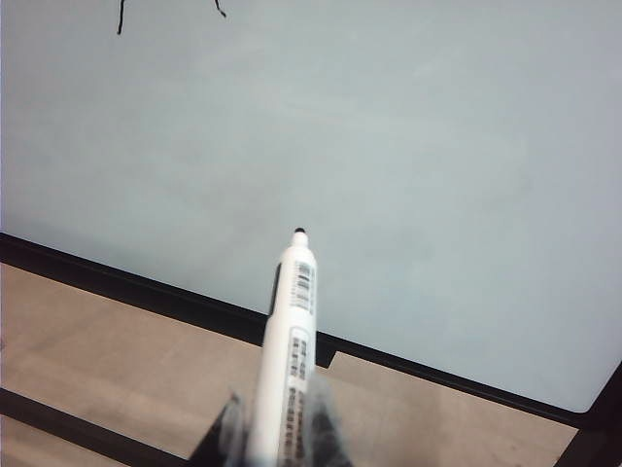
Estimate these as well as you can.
please estimate depth for the spot at (502, 376)
Round it.
0.36 m

What's the straight distance from the spot at (313, 182) over to the spot at (441, 39)? Round it.
0.13 m

Find the distance between the spot at (168, 272) and the camera. Round it.
0.44 m

